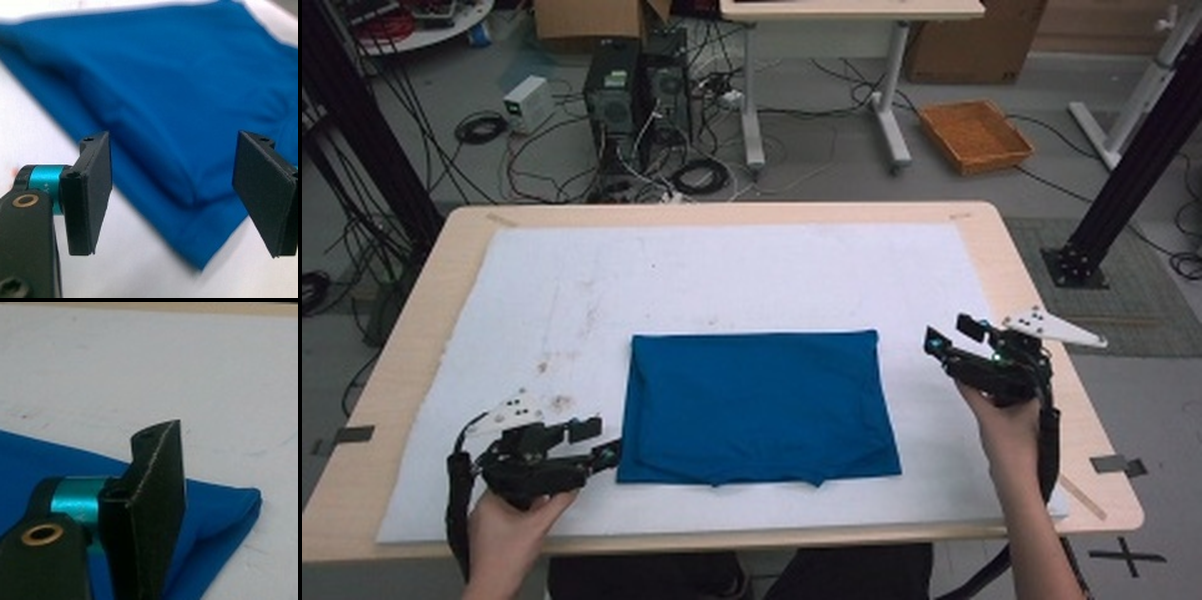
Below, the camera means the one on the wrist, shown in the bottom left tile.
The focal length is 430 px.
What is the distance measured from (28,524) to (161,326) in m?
0.417

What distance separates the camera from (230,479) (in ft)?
0.831

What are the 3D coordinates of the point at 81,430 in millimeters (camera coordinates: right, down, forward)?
(-49, -16, 345)

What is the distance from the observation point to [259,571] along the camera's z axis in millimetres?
198

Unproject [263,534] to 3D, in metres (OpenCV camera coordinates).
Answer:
(0.059, 0.043, 0.214)

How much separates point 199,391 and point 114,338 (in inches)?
6.59

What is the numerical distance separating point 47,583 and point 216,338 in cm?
37.6

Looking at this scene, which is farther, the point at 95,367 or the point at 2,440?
the point at 95,367

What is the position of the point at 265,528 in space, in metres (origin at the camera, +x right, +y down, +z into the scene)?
(0.061, 0.041, 0.216)

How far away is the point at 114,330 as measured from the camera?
0.495 m

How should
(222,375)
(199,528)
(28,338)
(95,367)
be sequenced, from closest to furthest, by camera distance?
(199,528) < (222,375) < (95,367) < (28,338)

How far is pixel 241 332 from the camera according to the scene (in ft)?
1.326

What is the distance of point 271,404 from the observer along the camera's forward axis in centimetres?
29.8

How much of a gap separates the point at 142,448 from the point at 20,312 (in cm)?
59.4

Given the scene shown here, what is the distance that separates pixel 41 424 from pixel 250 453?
180mm

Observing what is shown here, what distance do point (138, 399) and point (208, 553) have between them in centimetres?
17.6

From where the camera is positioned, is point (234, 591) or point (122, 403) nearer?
point (234, 591)

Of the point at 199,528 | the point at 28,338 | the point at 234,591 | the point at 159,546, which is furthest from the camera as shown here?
the point at 28,338

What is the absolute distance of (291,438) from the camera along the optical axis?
0.264m

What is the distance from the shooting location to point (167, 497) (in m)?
0.096

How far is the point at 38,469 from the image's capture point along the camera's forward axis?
0.311 m

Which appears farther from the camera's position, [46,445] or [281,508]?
[46,445]

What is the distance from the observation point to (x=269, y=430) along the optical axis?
27.7cm
